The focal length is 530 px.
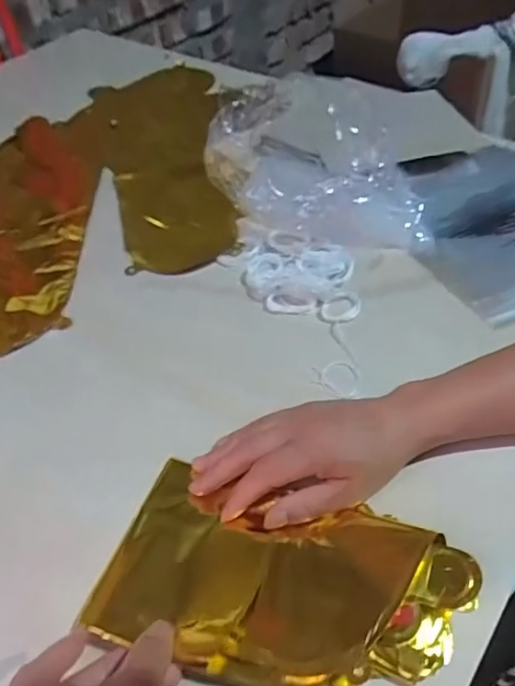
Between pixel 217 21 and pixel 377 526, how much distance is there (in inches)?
55.38

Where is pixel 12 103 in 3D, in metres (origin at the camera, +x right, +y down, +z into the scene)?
(-0.399, -0.384, 0.987)

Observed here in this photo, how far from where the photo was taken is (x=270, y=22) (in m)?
1.662

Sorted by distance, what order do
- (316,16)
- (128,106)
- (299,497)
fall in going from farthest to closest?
(316,16)
(128,106)
(299,497)

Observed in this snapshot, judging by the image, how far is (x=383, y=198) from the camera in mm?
543

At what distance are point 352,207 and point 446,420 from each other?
0.264 metres

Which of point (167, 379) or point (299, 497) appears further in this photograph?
point (167, 379)

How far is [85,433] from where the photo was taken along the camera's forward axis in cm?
44.9

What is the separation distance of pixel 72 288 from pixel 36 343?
0.268 feet

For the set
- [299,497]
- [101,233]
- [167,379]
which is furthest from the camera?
[101,233]

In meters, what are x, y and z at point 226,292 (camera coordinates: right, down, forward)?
(-0.027, -0.043, 0.530)

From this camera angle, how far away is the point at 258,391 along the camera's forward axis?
17.93 inches

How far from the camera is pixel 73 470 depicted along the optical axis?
433 millimetres

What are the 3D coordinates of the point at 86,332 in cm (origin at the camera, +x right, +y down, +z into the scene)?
(-15.3, -0.4, 50.8)

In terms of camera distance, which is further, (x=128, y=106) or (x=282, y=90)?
(x=128, y=106)

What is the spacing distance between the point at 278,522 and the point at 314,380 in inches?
5.41

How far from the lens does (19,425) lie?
44.9 centimetres

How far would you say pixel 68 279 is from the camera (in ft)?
1.887

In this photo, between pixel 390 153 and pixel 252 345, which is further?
pixel 390 153

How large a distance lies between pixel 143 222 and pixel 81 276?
9.9 cm

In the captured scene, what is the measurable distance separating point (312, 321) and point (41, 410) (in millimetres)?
244

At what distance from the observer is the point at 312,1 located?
1.762m

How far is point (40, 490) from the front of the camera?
42.2 cm
